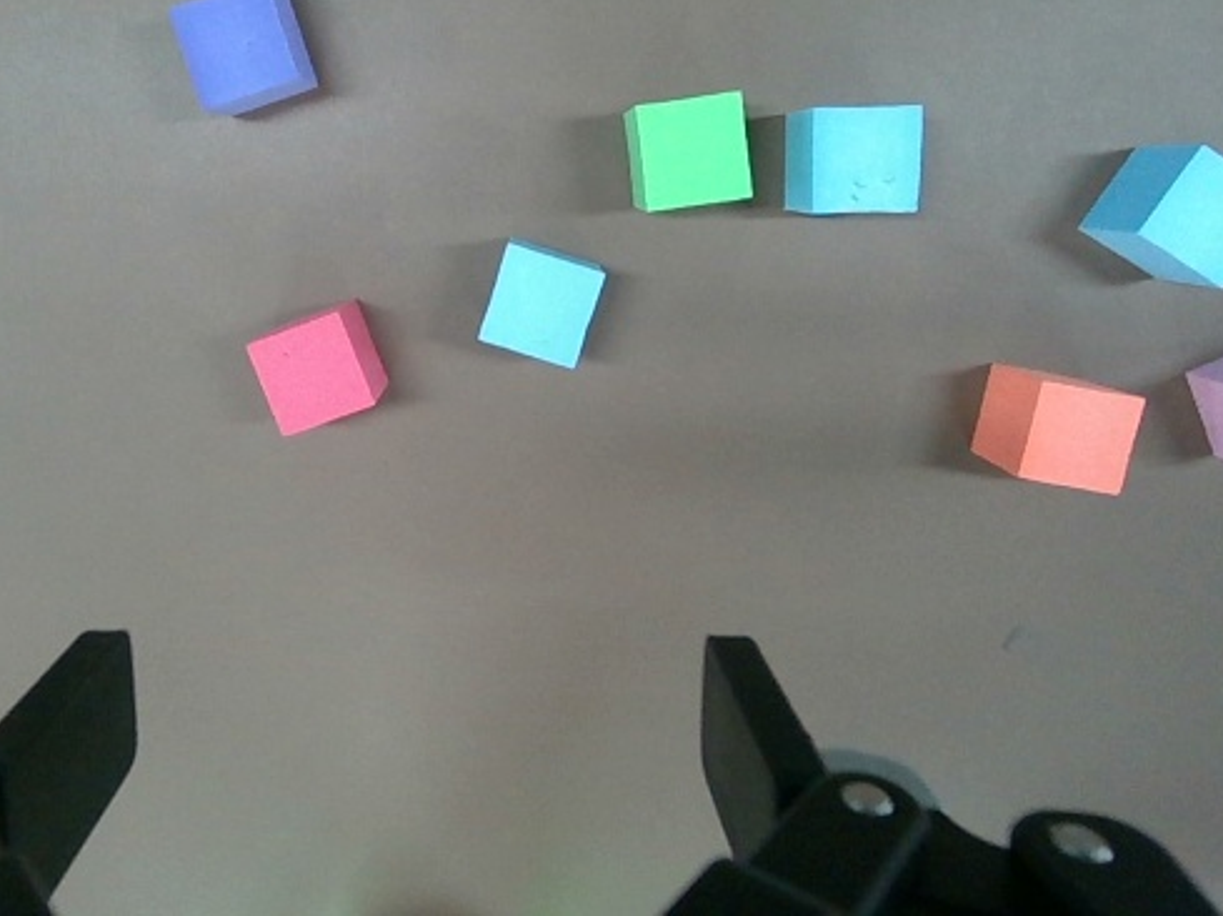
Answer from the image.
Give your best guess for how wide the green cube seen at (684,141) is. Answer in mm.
about 65 millimeters

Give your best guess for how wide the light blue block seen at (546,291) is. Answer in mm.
about 59 millimeters

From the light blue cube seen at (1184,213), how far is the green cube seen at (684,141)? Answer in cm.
about 28.8 centimeters

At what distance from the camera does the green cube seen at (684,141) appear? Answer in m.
about 0.545 meters

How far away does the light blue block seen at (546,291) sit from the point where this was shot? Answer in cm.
about 56.3 centimeters

